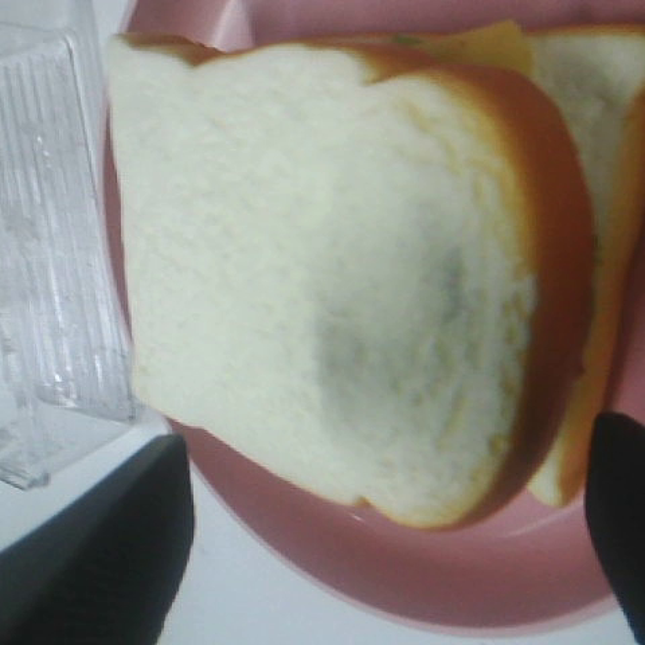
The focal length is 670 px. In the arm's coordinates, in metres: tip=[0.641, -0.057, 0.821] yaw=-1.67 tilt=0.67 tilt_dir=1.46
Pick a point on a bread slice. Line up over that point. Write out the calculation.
Bread slice: pixel (608, 74)
Going straight down, the gripper lands at: (535, 348)
Gap right in the image ≈ 0.013 m
Gap up in the image ≈ 0.067 m
Image right, in the arm's axes = (cos(yaw), sin(yaw)) = (cos(-1.67), sin(-1.67)) = (-0.099, -0.995)
Image up, in the arm's axes = (-sin(yaw), cos(yaw)) = (0.995, -0.099)
Move = gap right × image right + gap up × image up = 0.013 × (-0.099, -0.995) + 0.067 × (0.995, -0.099) = (0.065, -0.020) m
New position = tip + move = (0.641, -0.057) + (0.065, -0.020) = (0.706, -0.077) m
Distance to move = √(0.065² + (-0.020)²) = 0.068 m
Already lined up (within 0.02 m)? 0.068 ≥ 0.02, so no
